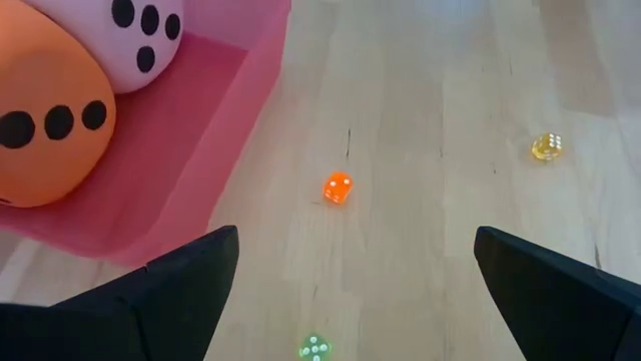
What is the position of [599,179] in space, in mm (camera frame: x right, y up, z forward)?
(202, 3, 236)

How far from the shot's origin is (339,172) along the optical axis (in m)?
0.212

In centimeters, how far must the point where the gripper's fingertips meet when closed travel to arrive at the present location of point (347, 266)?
8.3

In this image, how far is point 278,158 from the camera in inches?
8.54

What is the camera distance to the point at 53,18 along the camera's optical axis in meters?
0.151

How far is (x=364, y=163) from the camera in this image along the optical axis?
0.222 meters

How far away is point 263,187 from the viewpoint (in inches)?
8.12

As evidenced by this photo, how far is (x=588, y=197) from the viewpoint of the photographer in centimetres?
22.7

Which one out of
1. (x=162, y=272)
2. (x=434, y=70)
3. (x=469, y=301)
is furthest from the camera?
(x=434, y=70)

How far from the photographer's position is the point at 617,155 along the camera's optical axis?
0.248 m

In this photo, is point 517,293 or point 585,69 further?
point 585,69

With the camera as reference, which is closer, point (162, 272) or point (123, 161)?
point (162, 272)

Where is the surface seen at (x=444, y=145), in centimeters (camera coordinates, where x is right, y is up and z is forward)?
(8.8, 2.8, 23.6)

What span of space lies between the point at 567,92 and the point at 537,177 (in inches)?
4.09

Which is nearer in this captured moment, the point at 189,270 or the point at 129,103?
the point at 189,270

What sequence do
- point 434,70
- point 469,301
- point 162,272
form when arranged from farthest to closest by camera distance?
point 434,70 > point 469,301 > point 162,272

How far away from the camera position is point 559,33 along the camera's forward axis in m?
0.315

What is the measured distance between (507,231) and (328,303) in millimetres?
126

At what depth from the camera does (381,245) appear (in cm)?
19.6

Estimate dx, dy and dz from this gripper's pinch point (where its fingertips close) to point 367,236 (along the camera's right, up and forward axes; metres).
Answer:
(0.016, -0.013, 0.088)

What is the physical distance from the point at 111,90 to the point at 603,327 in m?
0.223

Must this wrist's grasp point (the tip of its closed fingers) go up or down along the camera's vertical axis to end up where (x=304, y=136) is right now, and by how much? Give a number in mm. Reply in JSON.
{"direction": "up", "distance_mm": 52}

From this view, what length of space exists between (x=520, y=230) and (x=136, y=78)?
260 millimetres

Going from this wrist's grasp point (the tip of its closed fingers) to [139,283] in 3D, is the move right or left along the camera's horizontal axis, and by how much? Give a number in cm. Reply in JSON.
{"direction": "left", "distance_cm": 4.8}

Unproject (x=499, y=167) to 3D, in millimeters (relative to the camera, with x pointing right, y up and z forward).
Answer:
(126, 12, 232)

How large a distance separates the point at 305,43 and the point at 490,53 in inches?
6.54

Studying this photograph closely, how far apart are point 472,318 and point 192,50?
26.9cm
